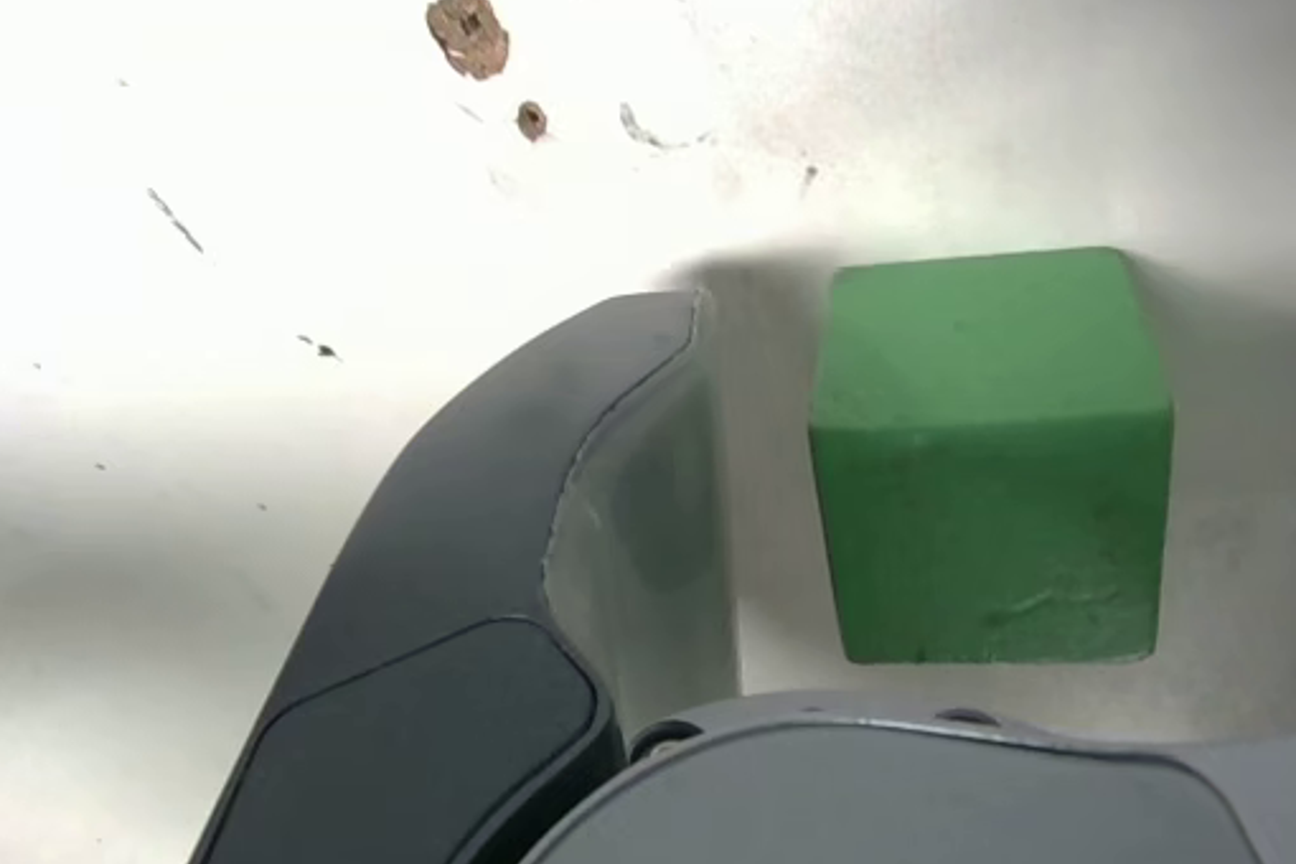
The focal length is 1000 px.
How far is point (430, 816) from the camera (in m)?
0.062
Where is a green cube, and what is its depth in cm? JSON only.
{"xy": [992, 458], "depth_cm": 11.0}
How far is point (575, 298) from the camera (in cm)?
15.8
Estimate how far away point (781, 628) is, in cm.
19.0
